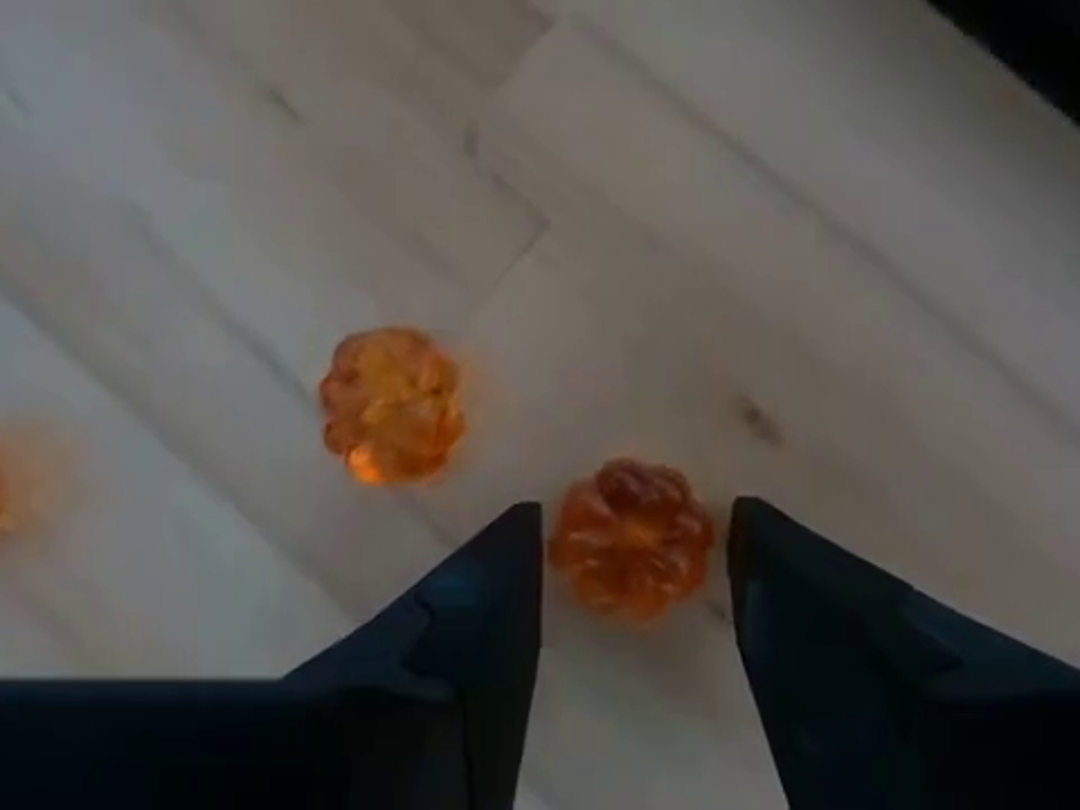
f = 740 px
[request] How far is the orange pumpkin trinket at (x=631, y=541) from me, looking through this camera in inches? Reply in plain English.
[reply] From the viewpoint of this photo, the orange pumpkin trinket at (x=631, y=541) is 4.1 inches away.
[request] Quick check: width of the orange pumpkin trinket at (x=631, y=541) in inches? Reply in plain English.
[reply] To grasp the orange pumpkin trinket at (x=631, y=541), the gripper must open about 0.8 inches.
